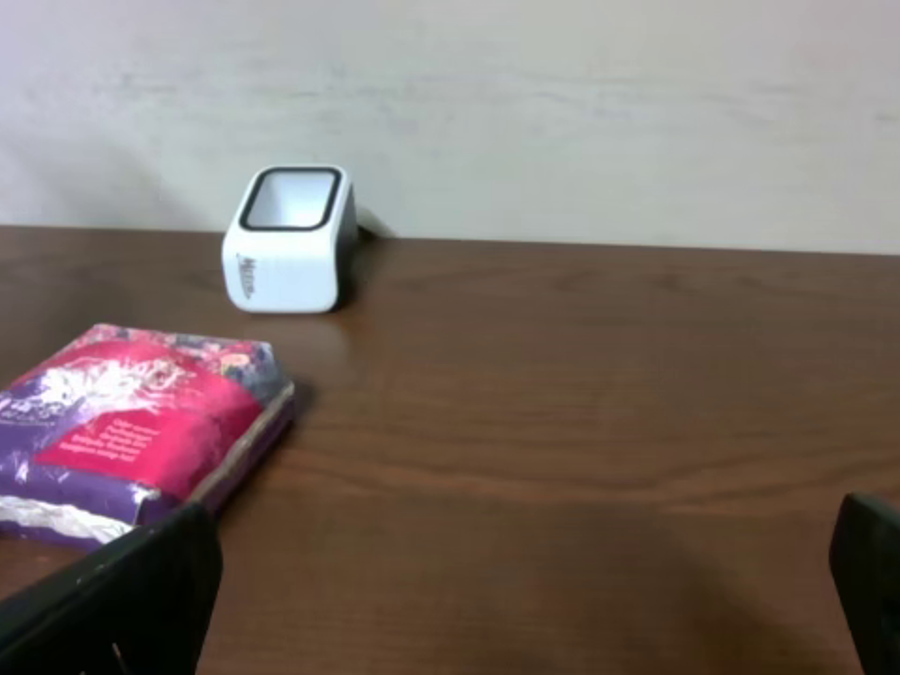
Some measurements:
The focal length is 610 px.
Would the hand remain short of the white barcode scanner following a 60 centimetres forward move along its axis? nope
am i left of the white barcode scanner nope
